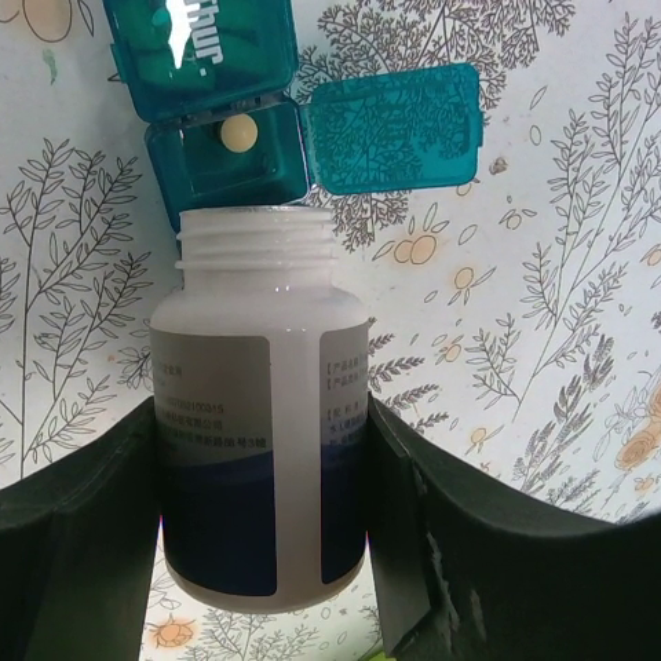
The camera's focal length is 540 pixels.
For my lab report, what is the width of the white bottle at (256, 317)? (Unit: cm) Just the number.
4.6
Please estimate the real-world length of the white bottle at (256, 317), taking its longest visible dimension. (Unit: cm) Just the number.
8.5
Roughly how far is the teal containers at (201, 55) from the white bottle at (256, 317) in the actual scene? (Unit: cm) Just the number.
6.1
